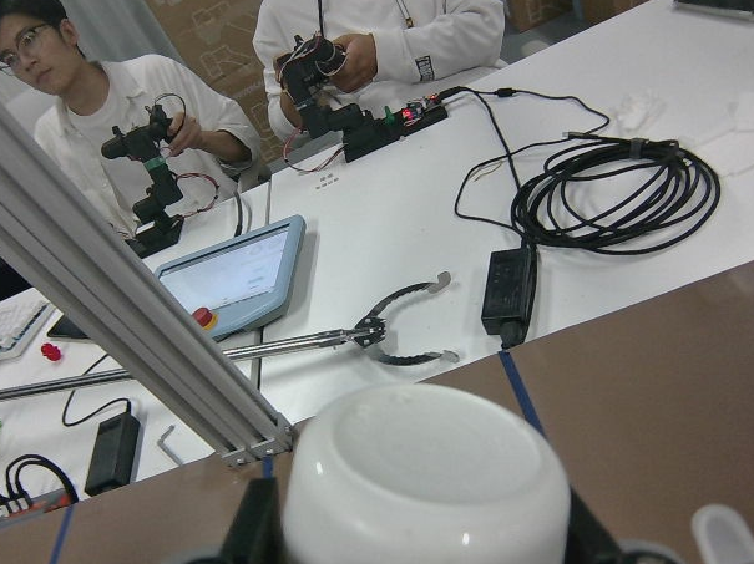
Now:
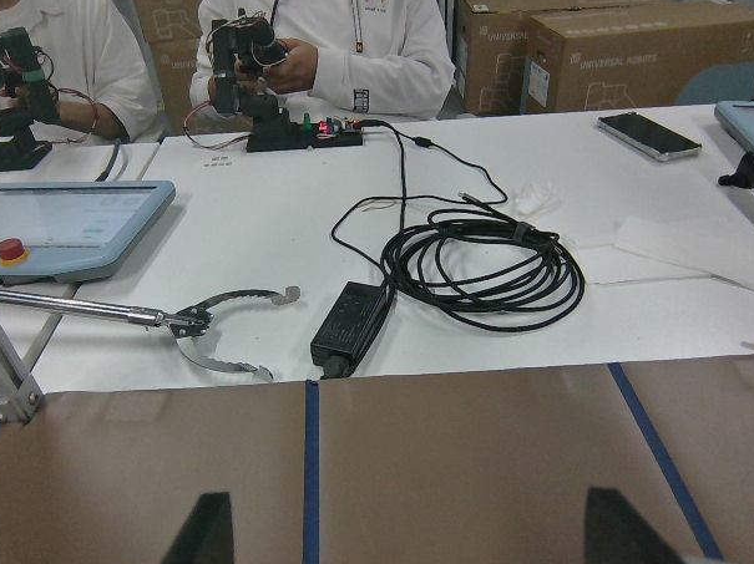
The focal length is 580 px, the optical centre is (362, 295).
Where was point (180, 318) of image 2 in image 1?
[359, 330]
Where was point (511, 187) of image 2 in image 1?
[609, 106]
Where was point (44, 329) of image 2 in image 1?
[252, 373]
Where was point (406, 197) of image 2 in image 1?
[511, 153]
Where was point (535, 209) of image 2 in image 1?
[641, 121]
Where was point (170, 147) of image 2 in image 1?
[280, 183]
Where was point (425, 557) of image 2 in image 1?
[663, 470]
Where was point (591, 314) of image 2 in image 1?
[735, 206]
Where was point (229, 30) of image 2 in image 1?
[297, 63]
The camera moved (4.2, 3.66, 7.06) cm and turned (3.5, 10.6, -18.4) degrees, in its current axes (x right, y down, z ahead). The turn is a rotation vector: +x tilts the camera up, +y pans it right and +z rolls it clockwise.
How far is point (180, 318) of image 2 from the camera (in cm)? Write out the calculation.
In image 1: (359, 330)
Lens distortion: small
Without the rotation = (359, 330) rotated by (-3.5, -10.6, 18.4) degrees = (235, 346)
Parallax in x = 235 - 180 = 55 px
Pixels from centre = 235 - 362 = -127 px
Depth = (focal length * move right - pixels from centre * move ahead) / parallax = (580 * 4.2 - (-127) * 7.06) / 55 = (2436 - (-896.62)) / 55 = 3332.62 / 55 = 60.6 cm
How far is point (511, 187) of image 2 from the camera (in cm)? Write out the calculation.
In image 1: (609, 106)
Lens distortion: small
Without the rotation = (609, 106) rotated by (-3.5, -10.6, 18.4) degrees = (526, 219)
Parallax in y = 219 - 187 = 32 px
Pixels from centre = 219 - 295 = -76 px
Depth = (focal length * move down - pixels from centre * move ahead) / parallax = (580 * 3.66 - (-76) * 7.06) / 32 = (2122.8 - (-536.56)) / 32 = 2659.36 / 32 = 83.1 cm
